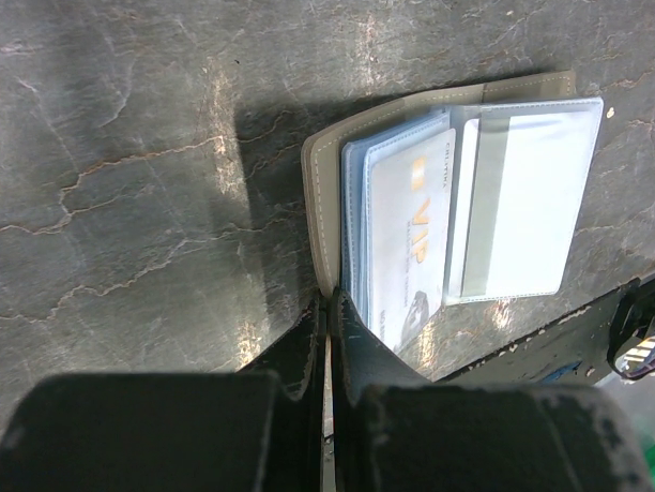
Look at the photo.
- Camera-to-pixel (156,121) range? (in inches) Round it.
= 5
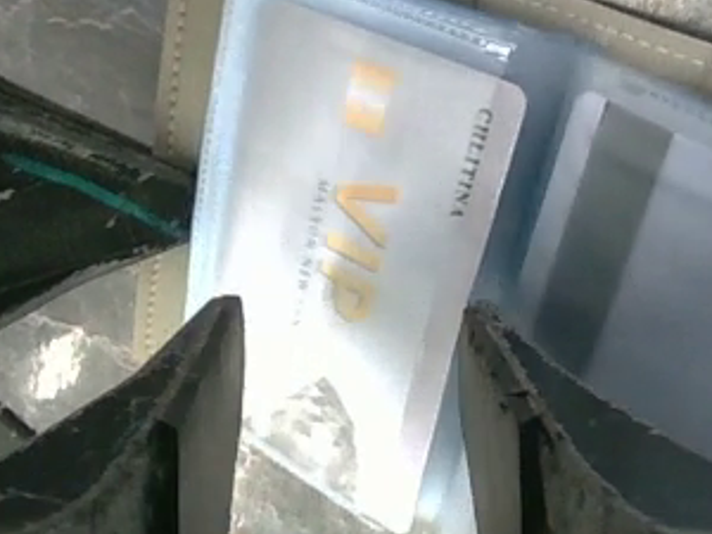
- Camera-to-pixel (404,243) range? (in inches) Round it.
= 6
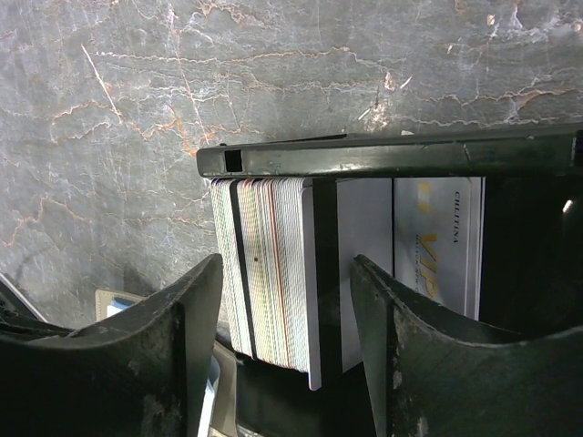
- Camera-to-pixel (553,123) range? (in inches) Round it.
= 5
